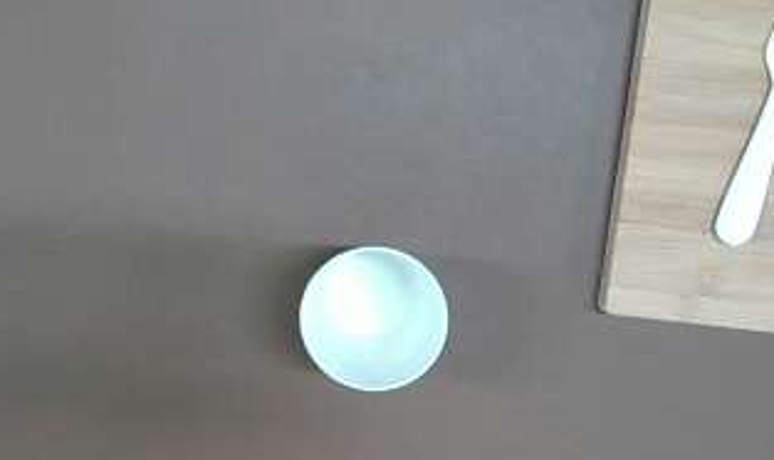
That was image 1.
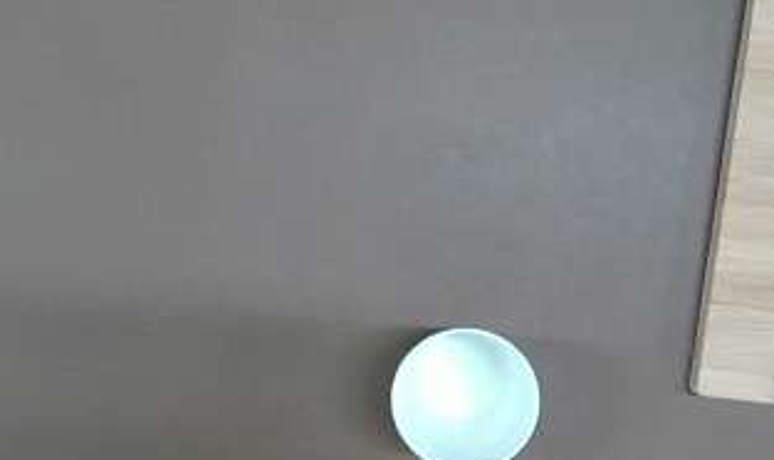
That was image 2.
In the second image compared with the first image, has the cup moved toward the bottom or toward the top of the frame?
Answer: toward the bottom
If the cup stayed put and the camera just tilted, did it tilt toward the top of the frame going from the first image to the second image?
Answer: yes
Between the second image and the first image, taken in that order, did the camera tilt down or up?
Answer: down
